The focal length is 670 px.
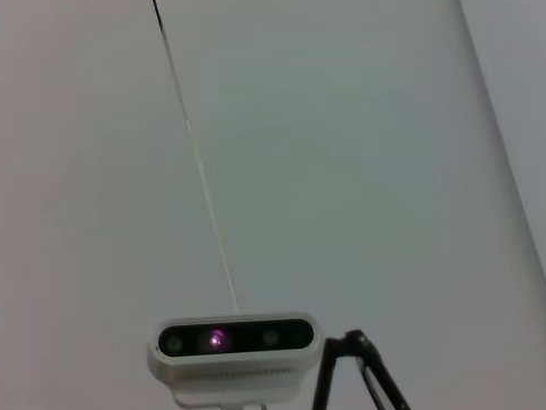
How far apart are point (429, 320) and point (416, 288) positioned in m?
0.038

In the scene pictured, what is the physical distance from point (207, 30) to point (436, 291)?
0.375m

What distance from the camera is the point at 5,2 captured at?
681 mm

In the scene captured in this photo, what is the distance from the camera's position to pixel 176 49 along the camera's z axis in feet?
2.361

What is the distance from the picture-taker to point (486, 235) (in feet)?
2.454

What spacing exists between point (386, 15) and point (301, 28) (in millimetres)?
96

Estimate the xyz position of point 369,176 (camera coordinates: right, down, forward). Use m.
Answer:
(0.106, -0.031, 0.734)

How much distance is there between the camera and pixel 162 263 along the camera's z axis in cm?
70.0

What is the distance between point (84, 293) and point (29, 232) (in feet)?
0.266

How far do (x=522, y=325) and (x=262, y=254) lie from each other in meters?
0.303

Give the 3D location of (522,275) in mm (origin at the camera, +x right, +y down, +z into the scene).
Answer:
(279, 79, 751)

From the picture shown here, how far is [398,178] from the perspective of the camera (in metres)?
0.738

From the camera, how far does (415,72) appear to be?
74.6 cm

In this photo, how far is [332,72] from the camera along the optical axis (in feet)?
2.412

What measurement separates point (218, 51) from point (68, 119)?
0.171m

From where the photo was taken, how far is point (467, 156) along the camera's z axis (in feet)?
2.455

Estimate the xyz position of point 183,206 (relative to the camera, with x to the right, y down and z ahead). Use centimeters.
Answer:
(-9.3, 0.2, 70.6)

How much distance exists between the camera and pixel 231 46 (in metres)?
0.735
